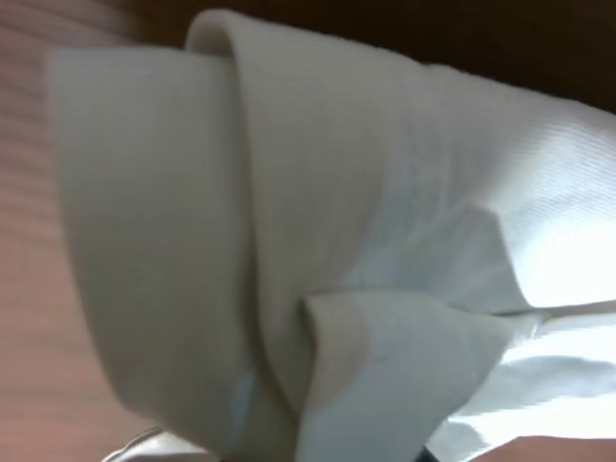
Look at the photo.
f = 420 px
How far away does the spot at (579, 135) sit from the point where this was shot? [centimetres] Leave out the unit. 8.7
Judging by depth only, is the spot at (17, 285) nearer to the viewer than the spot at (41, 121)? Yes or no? No.
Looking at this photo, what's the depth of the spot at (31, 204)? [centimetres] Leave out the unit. 10.4
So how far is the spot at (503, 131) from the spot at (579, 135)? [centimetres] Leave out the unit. 1.8
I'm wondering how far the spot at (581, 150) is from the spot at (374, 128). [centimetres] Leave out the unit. 4.8
